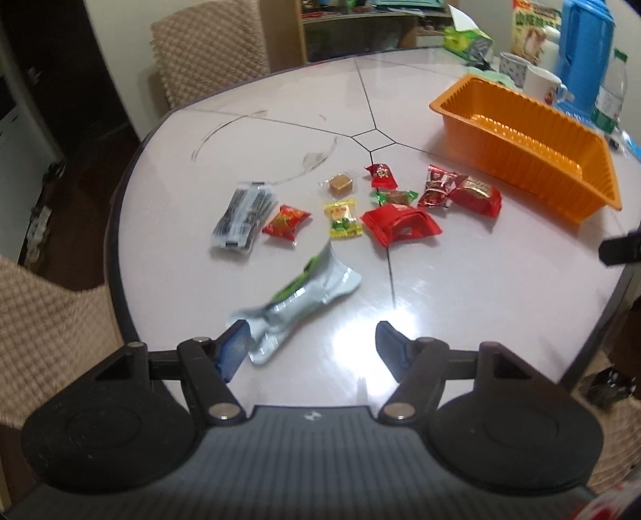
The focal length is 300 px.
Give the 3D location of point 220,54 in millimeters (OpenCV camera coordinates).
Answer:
(-365, -784, 949)

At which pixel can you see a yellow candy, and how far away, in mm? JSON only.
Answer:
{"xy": [341, 215], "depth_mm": 291}

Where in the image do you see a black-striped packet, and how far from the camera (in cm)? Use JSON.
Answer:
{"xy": [244, 213], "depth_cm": 28.9}

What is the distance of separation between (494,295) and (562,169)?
170 mm

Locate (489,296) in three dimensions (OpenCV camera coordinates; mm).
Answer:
(161, 40, 236)

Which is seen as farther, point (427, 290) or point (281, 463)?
point (427, 290)

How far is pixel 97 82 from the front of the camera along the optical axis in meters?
1.806

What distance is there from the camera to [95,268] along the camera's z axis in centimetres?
129.7

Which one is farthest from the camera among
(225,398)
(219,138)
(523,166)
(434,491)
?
(219,138)

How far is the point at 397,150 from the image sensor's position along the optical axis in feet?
1.216

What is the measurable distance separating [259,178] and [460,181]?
0.237 metres

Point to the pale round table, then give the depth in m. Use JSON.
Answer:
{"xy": [460, 280], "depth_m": 0.250}

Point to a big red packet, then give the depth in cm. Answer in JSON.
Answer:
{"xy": [401, 226], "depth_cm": 26.4}

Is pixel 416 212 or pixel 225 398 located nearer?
pixel 225 398

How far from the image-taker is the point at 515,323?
0.217 m

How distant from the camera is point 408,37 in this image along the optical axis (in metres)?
1.099

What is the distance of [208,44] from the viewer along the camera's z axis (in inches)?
35.44

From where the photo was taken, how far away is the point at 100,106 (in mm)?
1984

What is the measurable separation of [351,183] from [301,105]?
0.246 metres

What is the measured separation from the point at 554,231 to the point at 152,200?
518 mm

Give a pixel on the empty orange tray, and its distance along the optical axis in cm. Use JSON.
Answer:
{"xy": [521, 148], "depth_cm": 25.7}

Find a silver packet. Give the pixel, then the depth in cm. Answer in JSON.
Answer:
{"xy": [298, 298], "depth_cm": 22.9}

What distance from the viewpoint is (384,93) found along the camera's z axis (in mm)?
485
